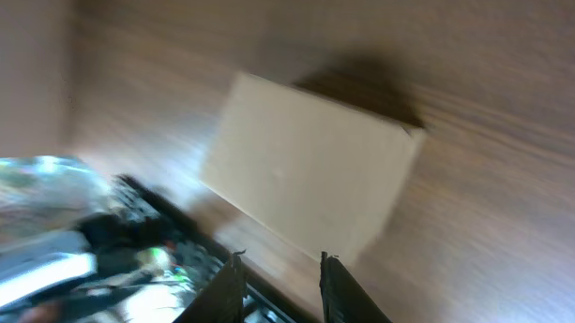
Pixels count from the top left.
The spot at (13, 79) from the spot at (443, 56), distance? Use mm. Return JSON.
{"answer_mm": 978}

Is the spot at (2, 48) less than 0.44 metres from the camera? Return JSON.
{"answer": false}

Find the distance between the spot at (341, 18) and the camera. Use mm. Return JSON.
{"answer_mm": 376}

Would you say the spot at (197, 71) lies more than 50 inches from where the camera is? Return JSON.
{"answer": false}

